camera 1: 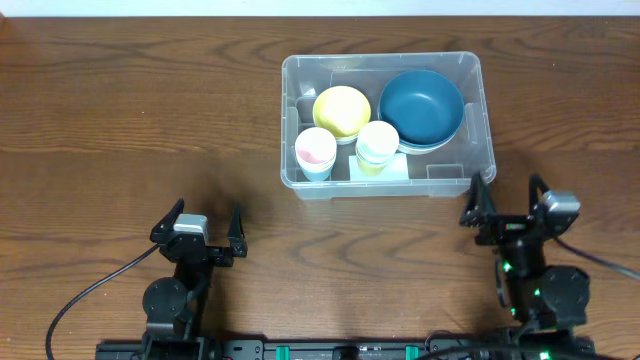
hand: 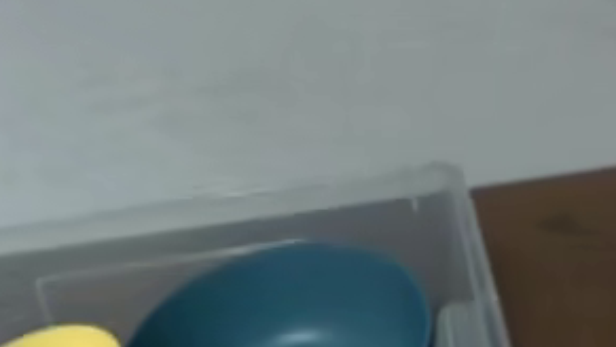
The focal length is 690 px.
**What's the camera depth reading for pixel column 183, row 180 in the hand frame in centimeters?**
65.0

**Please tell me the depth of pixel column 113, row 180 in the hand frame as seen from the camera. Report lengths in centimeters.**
65.9

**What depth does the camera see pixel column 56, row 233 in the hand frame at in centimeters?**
43.8

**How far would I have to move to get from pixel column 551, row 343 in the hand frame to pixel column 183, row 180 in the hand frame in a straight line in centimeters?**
36.2

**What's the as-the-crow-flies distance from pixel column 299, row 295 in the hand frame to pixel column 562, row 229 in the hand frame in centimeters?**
24.4

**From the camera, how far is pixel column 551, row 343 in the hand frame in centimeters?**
43.2

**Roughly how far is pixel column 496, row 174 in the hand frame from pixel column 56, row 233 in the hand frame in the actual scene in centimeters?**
37.3

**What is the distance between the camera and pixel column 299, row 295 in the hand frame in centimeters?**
41.0

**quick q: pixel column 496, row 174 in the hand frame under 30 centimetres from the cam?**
no

